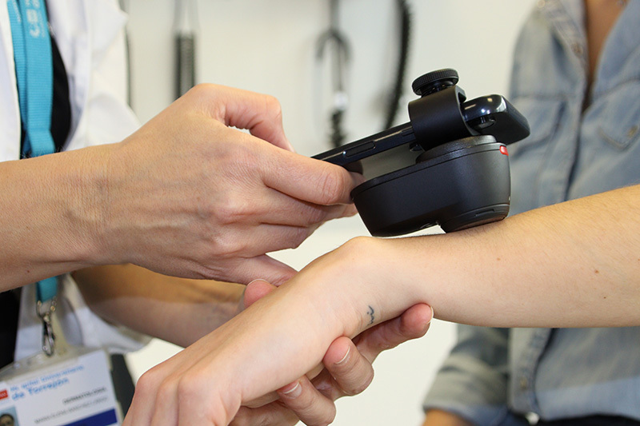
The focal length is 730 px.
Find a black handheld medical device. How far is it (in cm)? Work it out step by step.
Position in the image: (435, 161)
Endpoints: (355, 205), (522, 115)
Size in pixels = sqrt((522 - 355)^2 + (205 - 115)^2) = 190 px
Real size ≈ 10.5 cm
Distance = focal length * real size / size in pixels = 730 * 10.5 / 190 = 40.3 cm
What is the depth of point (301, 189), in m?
0.428
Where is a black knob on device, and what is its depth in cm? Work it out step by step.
Position in the image: (434, 81)
Endpoints: (413, 89), (457, 73)
Size in pixels = sqrt((457 - 413)^2 + (89 - 73)^2) = 47 px
Real size ≈ 2.7 cm
Distance = focal length * real size / size in pixels = 730 * 2.7 / 47 = 41.9 cm
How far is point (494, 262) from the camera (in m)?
0.434
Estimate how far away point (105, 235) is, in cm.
43.7
